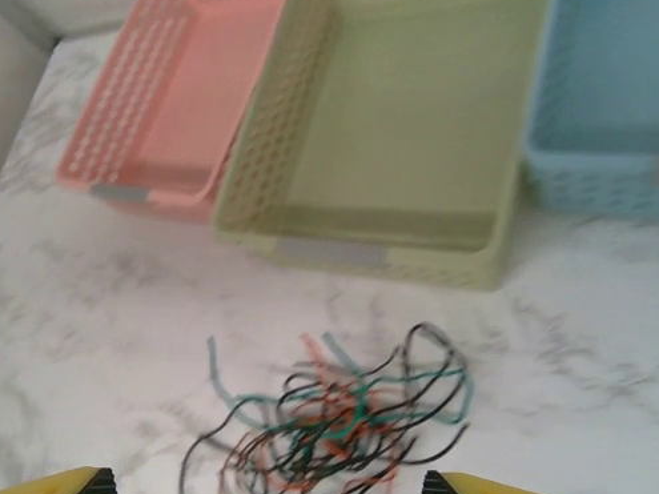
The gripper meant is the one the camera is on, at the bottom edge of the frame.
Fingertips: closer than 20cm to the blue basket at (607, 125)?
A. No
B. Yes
A
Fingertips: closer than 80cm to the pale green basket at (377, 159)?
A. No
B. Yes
B
